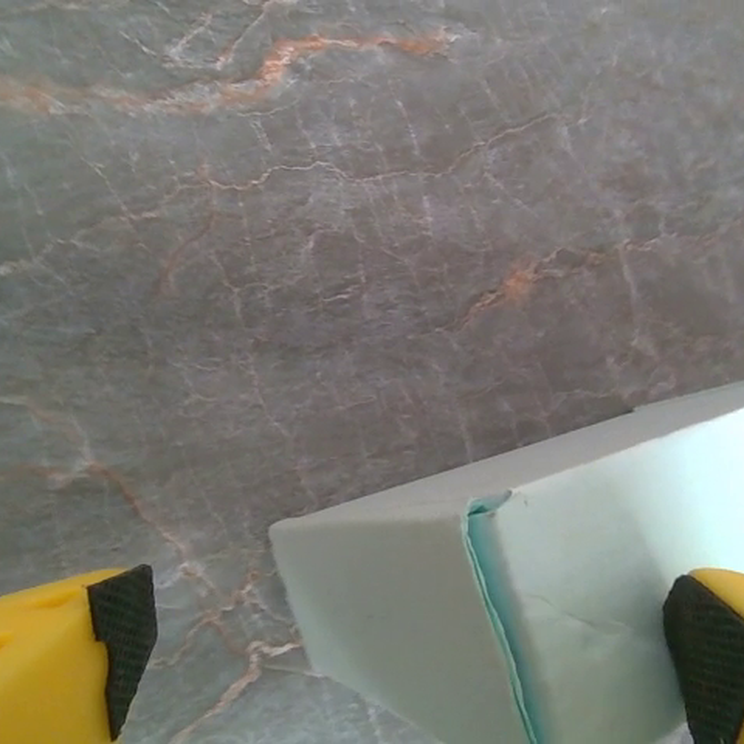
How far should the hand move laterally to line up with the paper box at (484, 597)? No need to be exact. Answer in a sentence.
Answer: It comes to 0.01 meters to the right.
